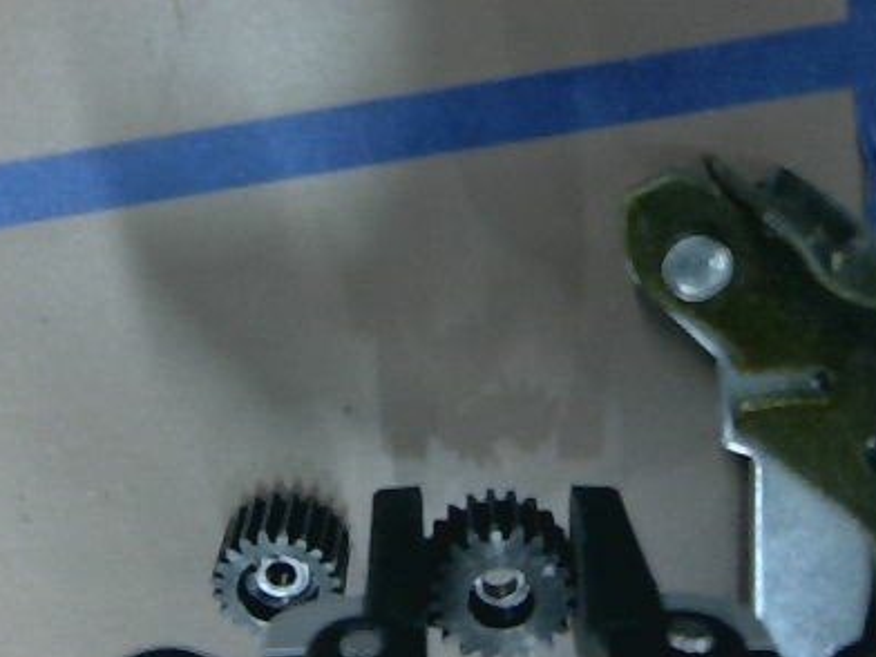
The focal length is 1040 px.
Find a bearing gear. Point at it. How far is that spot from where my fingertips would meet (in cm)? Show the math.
Where the fingertips would meet: pixel (495, 552), depth ≈ 16.0 cm
Bearing gear: pixel (501, 546), depth ≈ 13.9 cm
Ahead = object depth - fingertip depth = 13.9 - 16.0 = -2.1 cm
Right of the fingertips ≈ -0.1 cm
Down from the fingertips ≈ -0.8 cm
Distance = √(ahead² + right² + down²) = √((-2.1)² + (-0.1)² + (-0.8)²) = 2.2 cm
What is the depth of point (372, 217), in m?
0.160
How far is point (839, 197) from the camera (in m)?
0.158
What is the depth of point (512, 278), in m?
0.162
